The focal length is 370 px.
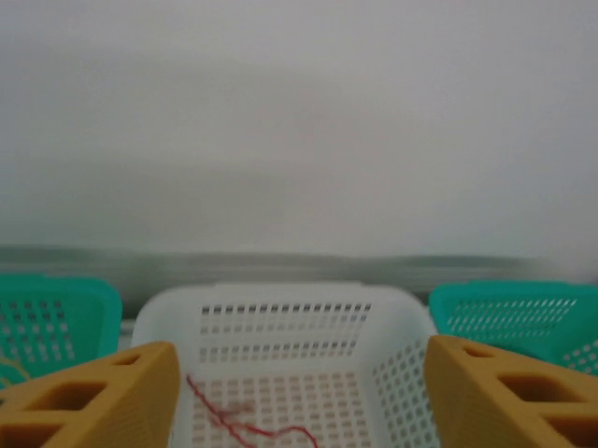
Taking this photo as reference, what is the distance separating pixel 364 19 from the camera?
24.7 cm

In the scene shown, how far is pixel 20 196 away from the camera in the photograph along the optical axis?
1.044ft

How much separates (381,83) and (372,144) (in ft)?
0.19

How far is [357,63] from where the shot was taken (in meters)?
0.27

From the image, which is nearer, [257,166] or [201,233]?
[257,166]

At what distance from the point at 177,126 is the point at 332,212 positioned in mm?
176

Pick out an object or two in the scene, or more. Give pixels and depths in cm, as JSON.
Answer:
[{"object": "wall", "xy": [299, 121], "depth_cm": 29.6}]

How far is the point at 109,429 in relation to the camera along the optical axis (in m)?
0.07

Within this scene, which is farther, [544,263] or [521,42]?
[544,263]

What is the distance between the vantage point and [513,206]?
431mm

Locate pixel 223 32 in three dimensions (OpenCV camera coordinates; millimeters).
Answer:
(-47, -125, 238)

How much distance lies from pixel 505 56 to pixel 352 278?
30.6cm

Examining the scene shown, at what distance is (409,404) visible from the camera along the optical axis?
336mm

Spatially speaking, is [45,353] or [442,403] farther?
[45,353]

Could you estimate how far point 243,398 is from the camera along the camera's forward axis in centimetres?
35.5

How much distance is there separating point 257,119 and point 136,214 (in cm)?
15.7

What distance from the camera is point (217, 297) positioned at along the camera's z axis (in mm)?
319

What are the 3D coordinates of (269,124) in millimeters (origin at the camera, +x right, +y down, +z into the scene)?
(-21, -79, 295)
